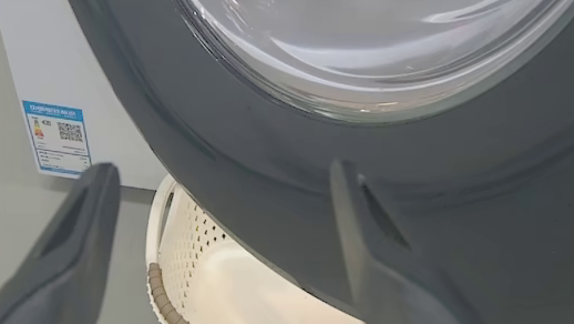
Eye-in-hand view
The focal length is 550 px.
please estimate depth for pixel (60, 107)
I need it in cm. Return JSON. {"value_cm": 47.2}
please estimate depth for pixel (12, 125)
I need it in cm. Return JSON. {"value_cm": 59.8}
please estimate depth for pixel (18, 235)
I need it in cm. Return JSON. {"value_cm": 51.9}
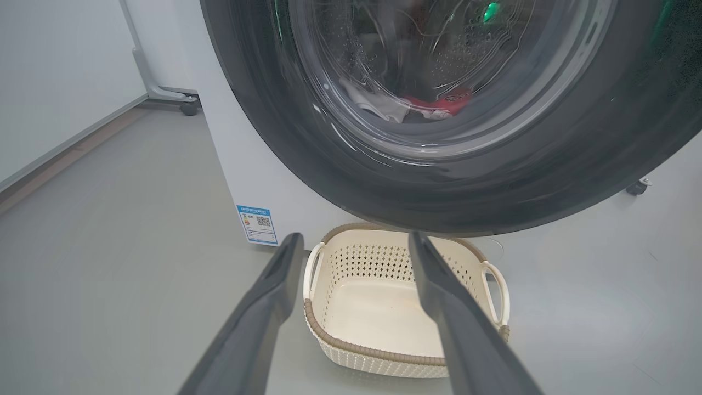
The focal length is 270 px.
please estimate depth for pixel (162, 135)
I need it in cm. Return JSON. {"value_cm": 76.7}
please estimate depth for pixel (244, 183)
I need it in cm. Return JSON. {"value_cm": 42.0}
please estimate depth for pixel (77, 199)
I need it in cm. Return JSON. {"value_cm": 58.2}
